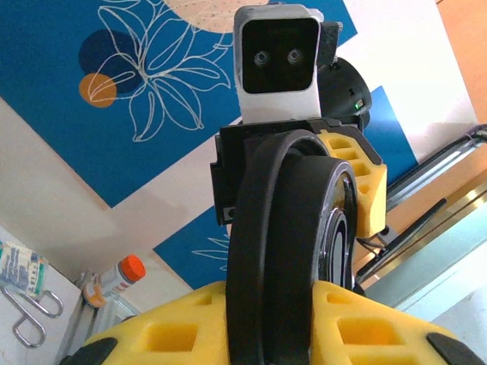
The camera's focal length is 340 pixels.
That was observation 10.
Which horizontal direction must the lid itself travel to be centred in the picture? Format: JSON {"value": "right"}
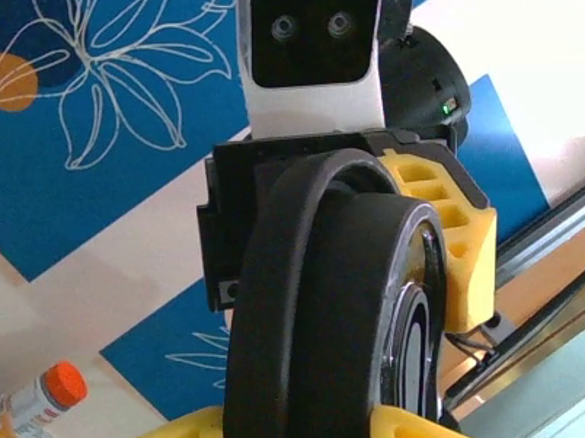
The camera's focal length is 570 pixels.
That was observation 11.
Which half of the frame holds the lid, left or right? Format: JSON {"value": "left"}
